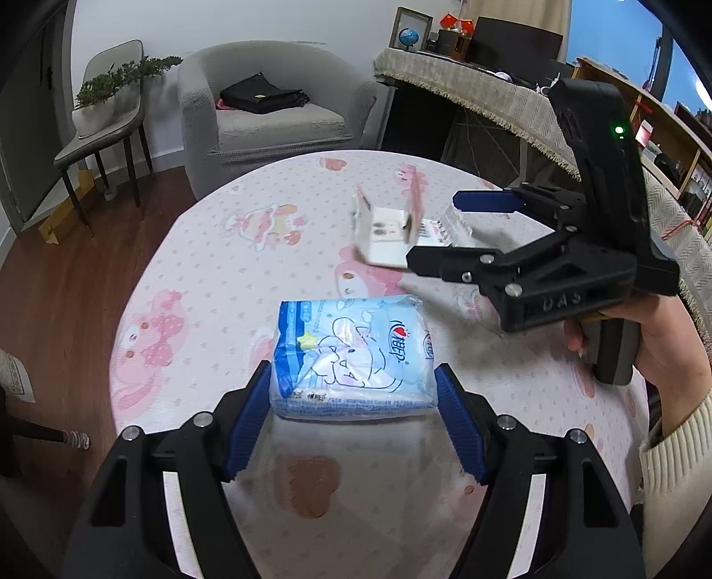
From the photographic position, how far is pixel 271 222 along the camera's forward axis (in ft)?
0.639

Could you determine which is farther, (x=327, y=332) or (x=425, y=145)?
(x=425, y=145)

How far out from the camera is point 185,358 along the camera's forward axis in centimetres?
12.1

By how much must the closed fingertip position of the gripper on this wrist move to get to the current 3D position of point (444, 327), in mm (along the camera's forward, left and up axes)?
(32, -56, 14)

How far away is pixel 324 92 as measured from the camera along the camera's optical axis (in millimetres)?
898

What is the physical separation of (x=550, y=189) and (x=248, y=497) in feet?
0.898

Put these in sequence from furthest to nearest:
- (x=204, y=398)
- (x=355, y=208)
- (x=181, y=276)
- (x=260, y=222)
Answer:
1. (x=355, y=208)
2. (x=260, y=222)
3. (x=181, y=276)
4. (x=204, y=398)

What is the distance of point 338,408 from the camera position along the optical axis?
0.338 feet

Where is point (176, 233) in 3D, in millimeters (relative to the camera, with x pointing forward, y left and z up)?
(172, 133, 46)

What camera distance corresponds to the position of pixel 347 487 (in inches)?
3.89

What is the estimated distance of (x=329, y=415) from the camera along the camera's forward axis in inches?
4.16

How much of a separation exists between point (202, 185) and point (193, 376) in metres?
0.911

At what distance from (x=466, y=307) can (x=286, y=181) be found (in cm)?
18.9

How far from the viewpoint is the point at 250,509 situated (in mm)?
84

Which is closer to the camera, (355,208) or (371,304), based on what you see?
(371,304)

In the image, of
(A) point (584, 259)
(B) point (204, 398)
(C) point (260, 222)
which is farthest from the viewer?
(C) point (260, 222)

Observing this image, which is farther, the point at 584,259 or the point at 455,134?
the point at 455,134

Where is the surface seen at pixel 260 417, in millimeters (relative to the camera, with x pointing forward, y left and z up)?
(92, 35, -46)

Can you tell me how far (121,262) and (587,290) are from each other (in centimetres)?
117.5

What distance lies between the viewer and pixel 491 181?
50.24 inches

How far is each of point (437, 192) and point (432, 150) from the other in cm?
147.7

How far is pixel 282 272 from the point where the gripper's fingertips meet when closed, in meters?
0.075

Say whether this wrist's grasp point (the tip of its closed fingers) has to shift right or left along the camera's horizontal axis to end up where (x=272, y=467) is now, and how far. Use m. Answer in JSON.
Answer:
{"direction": "left", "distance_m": 0.036}

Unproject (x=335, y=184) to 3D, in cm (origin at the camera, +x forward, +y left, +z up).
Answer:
(24.4, 1.7, 10.4)

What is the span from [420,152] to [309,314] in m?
1.644

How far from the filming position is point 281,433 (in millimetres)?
110

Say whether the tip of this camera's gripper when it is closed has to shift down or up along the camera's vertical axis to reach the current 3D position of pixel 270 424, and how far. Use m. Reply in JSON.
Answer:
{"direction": "down", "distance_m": 0.025}
